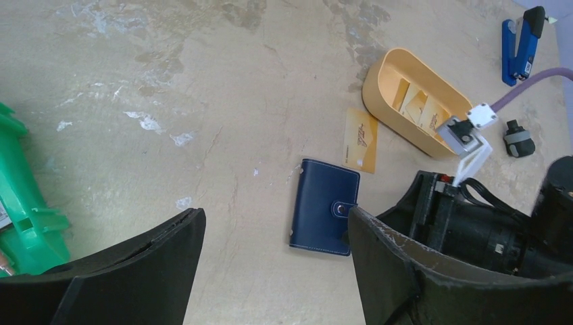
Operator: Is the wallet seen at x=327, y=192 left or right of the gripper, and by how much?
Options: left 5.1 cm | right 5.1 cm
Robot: right 5.1 cm
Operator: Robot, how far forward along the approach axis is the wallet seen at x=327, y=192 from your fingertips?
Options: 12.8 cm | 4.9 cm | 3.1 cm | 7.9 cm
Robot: 12.8 cm
